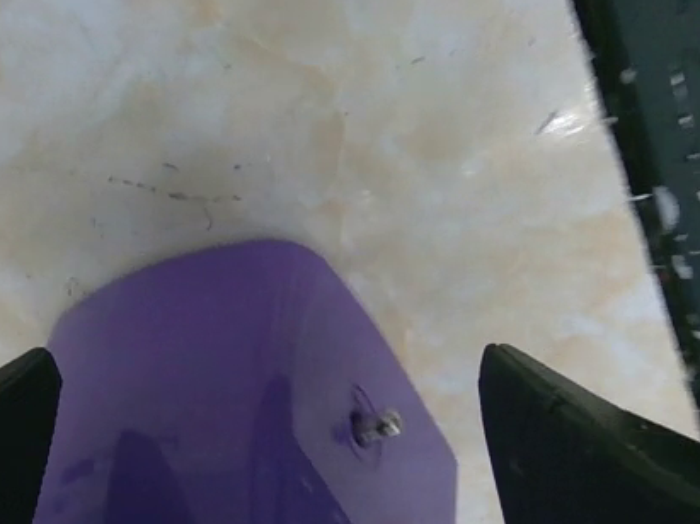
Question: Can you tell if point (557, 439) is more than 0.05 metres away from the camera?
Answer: Yes.

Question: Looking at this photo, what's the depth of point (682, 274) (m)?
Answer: 0.190

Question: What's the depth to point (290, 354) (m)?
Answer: 0.186

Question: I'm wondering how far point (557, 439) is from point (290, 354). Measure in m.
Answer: 0.088

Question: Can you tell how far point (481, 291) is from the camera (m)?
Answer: 0.194

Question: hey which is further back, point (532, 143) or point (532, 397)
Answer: point (532, 143)

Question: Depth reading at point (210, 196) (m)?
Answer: 0.178

